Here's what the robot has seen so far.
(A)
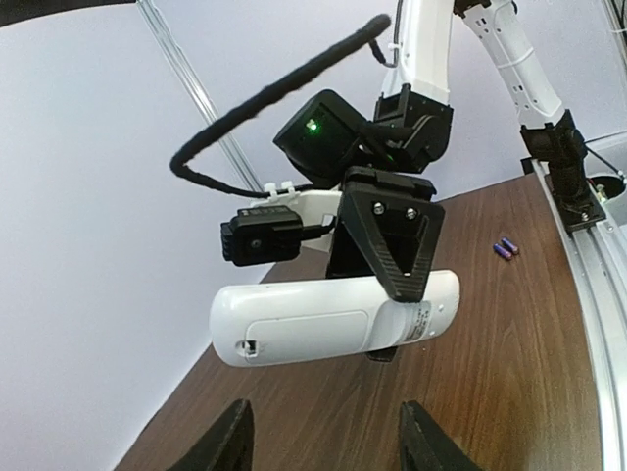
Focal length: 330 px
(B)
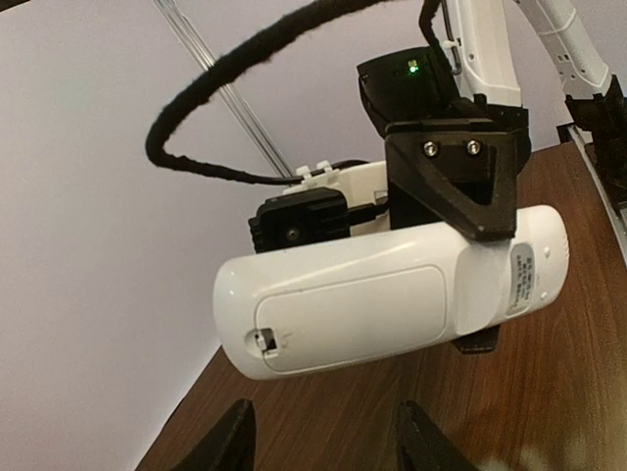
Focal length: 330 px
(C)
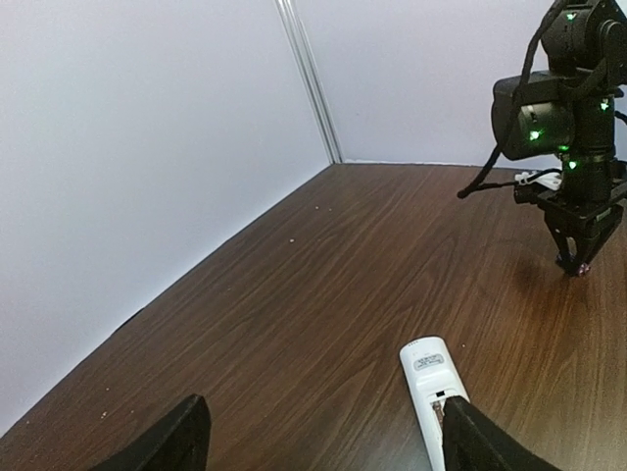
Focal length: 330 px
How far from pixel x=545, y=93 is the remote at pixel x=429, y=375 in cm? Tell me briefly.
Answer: Straight-line distance, the remote at pixel x=429, y=375 to pixel x=545, y=93: 25.6 cm.
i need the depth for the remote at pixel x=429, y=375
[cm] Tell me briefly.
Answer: The remote at pixel x=429, y=375 lies at roughly 25.8 cm from the camera.
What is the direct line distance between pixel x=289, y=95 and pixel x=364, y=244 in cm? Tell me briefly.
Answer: A straight line from pixel x=289, y=95 to pixel x=364, y=244 would be 49.0 cm long.
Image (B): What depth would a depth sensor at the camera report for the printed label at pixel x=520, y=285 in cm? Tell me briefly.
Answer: The camera is separated from the printed label at pixel x=520, y=285 by 10.4 cm.
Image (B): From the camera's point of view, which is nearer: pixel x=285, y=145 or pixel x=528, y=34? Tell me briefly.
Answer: Measured from the camera, the closer of pixel x=285, y=145 and pixel x=528, y=34 is pixel x=528, y=34.
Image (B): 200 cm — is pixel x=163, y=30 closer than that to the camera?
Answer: yep
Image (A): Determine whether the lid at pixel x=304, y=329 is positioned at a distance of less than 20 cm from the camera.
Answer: yep
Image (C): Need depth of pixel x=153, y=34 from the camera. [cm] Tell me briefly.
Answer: Pixel x=153, y=34 is at a depth of 50.1 cm.
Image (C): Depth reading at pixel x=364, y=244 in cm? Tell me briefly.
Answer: In camera coordinates, pixel x=364, y=244 has a depth of 49.7 cm.
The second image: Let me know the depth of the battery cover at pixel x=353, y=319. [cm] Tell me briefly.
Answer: The z-distance from the camera to the battery cover at pixel x=353, y=319 is 9.7 cm.
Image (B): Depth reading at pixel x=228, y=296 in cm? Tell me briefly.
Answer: Relative to the camera, pixel x=228, y=296 sits at a depth of 9.8 cm.
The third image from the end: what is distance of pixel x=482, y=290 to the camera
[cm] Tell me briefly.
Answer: Pixel x=482, y=290 is at a depth of 40.5 cm.
